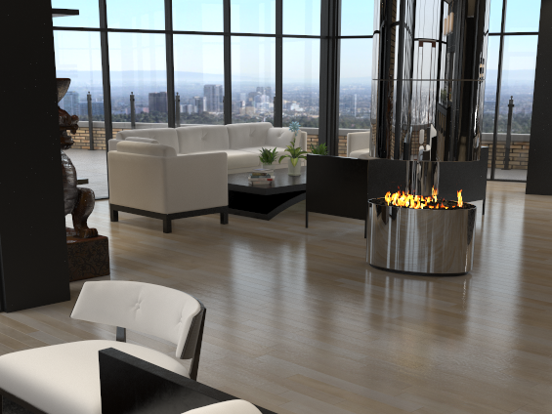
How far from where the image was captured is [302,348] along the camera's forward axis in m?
4.97

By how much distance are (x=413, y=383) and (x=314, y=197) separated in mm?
4488

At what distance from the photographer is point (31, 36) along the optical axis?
565 cm

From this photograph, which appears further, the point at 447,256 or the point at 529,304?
the point at 447,256

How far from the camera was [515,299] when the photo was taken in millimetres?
6080

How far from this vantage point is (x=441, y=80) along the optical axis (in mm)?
6510

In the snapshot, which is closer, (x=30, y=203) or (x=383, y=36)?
(x=30, y=203)

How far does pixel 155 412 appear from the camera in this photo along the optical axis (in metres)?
2.38

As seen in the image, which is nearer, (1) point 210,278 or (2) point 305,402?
(2) point 305,402

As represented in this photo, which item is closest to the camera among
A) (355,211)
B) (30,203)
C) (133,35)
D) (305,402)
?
(305,402)

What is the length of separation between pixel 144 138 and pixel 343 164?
2976 millimetres

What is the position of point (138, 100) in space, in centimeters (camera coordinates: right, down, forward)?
(-175, -134, 1117)

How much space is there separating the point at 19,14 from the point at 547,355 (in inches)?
151

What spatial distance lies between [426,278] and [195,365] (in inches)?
142

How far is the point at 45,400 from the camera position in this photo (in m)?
3.17

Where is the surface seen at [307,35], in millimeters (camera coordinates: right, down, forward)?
(455, -2486, 13078)

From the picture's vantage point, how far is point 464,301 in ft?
19.8

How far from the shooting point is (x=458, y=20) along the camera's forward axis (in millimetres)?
6436

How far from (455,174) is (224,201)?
2.45 metres

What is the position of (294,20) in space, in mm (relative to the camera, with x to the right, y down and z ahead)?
(265, -2665, 12937)

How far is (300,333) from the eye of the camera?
17.2 ft

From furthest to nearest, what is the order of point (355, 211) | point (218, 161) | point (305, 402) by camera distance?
1. point (218, 161)
2. point (355, 211)
3. point (305, 402)

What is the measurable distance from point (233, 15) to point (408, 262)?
20.8 ft
